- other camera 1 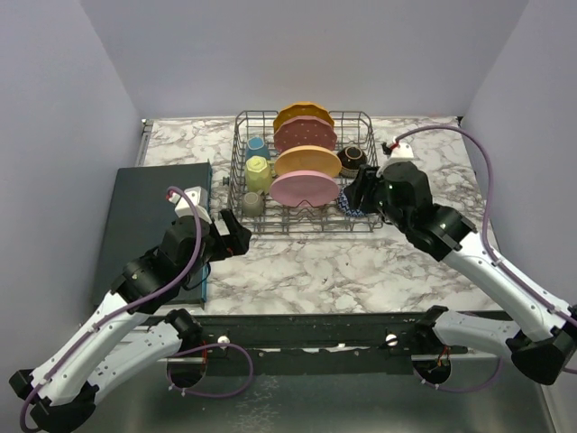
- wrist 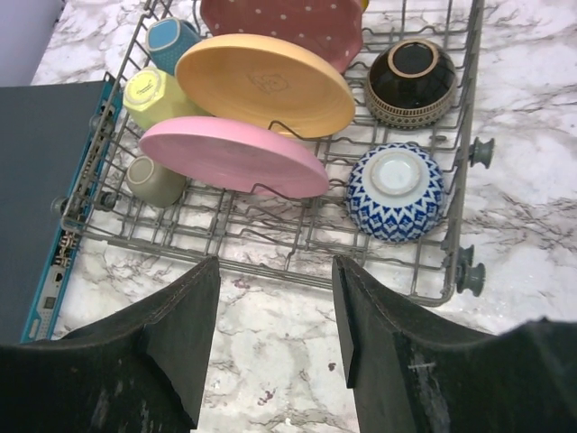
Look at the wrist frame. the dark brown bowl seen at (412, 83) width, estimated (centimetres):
10.4
